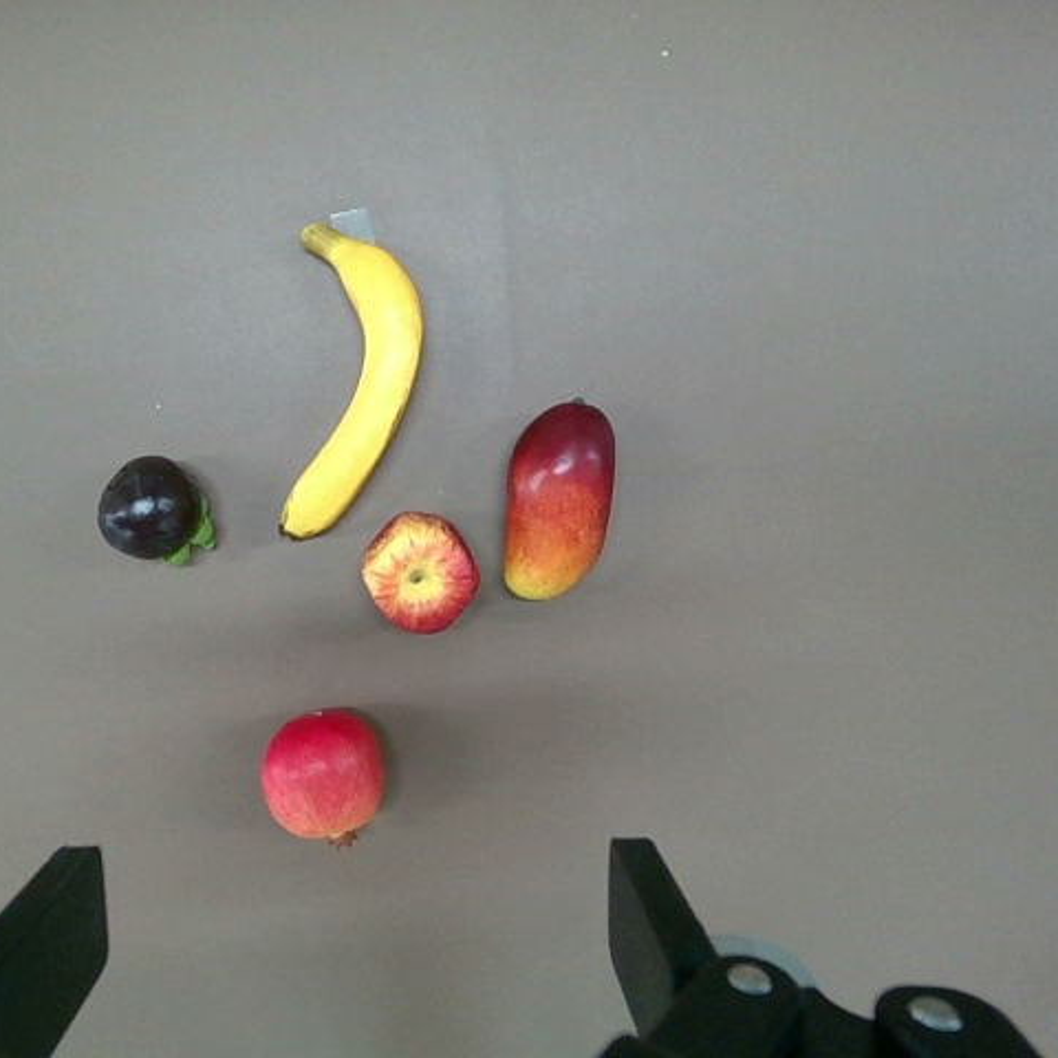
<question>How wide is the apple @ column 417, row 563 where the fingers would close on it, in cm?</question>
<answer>about 7 centimetres</answer>
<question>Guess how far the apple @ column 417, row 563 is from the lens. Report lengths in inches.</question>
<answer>about 19 inches</answer>
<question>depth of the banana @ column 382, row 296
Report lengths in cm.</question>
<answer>about 50 centimetres</answer>
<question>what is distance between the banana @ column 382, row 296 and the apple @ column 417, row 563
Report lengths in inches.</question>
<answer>about 6 inches</answer>
